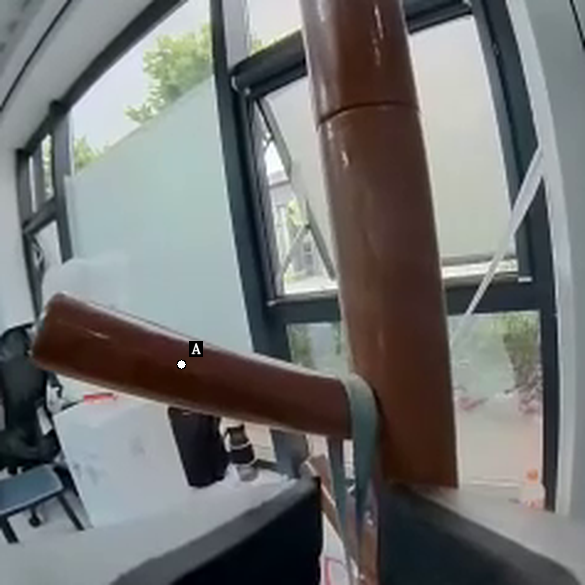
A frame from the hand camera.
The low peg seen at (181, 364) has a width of 1.6 cm.
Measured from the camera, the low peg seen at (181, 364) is 7.8 cm away.
